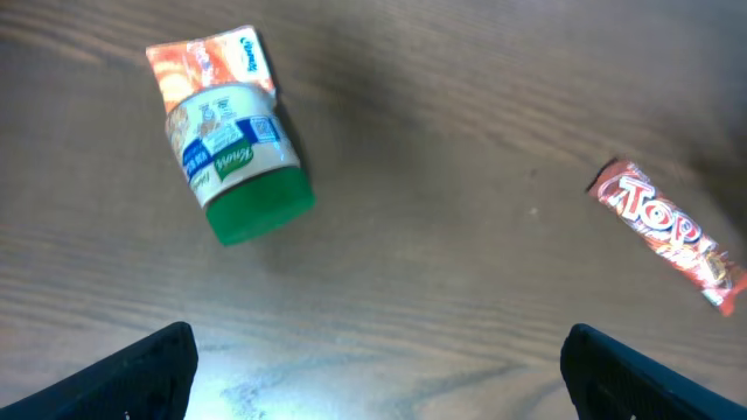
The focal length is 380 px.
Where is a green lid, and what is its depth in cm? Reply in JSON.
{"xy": [260, 204], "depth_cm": 21.7}
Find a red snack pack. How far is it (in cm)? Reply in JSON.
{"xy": [623, 190], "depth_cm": 33.8}
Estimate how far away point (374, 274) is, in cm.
29.0
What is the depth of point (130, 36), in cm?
27.5
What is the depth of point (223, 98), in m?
0.220
